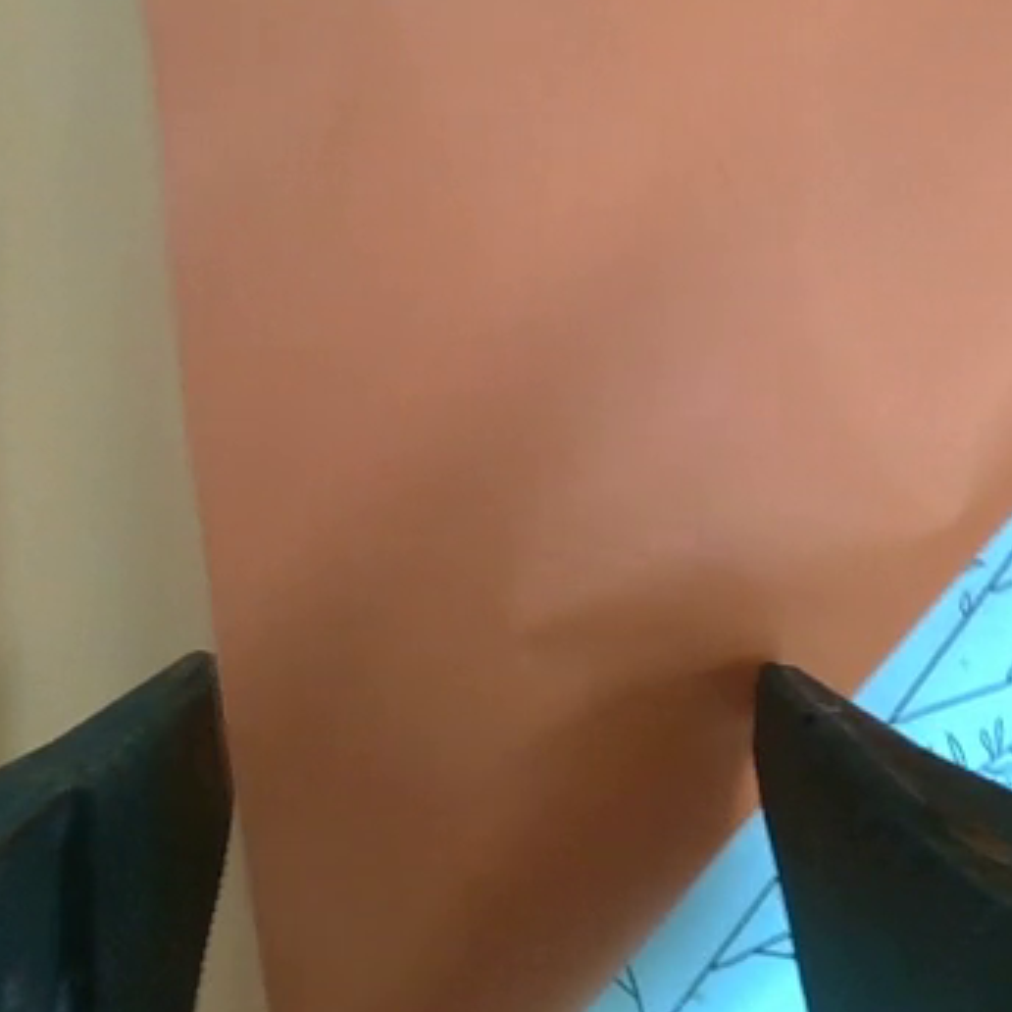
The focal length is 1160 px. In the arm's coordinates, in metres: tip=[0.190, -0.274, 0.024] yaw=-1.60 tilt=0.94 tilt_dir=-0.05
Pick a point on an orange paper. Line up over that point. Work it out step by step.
Orange paper: pixel (681, 213)
Going straight down, the gripper lands at: (491, 680)
Gap right in the picture ≈ 0.025 m
Gap up in the picture ≈ 0.064 m
Picture right, in the arm's axes = (cos(yaw), sin(yaw)) = (cos(-1.60), sin(-1.60)) = (-0.029, -1.000)
Picture up, in the arm's axes = (-sin(yaw), cos(yaw)) = (1.000, -0.029)
Move = gap right × picture right + gap up × picture up = 0.025 × (-0.029, -1.000) + 0.064 × (1.000, -0.029) = (0.063, -0.027) m
New position = tip + move = (0.190, -0.274) + (0.063, -0.027) = (0.253, -0.301) m
Distance to move = √(0.063² + (-0.027)²) = 0.069 m
Lined up before moving (within 0.02 m)? 0.069 ≥ 0.02, so no
